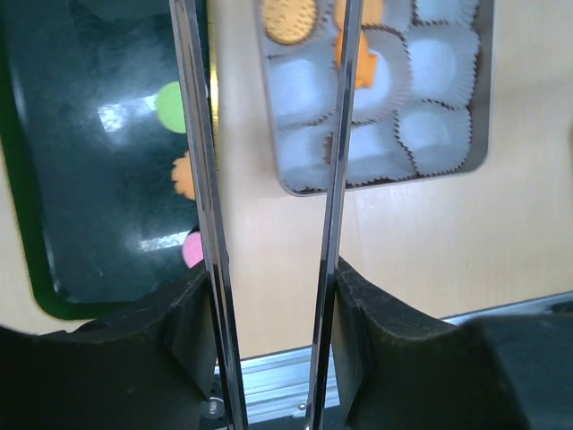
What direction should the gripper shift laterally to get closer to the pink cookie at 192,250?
Left

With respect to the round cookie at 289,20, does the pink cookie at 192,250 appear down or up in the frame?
Down

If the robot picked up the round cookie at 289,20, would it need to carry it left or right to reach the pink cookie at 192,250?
Left

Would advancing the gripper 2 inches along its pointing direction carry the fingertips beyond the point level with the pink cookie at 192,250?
No

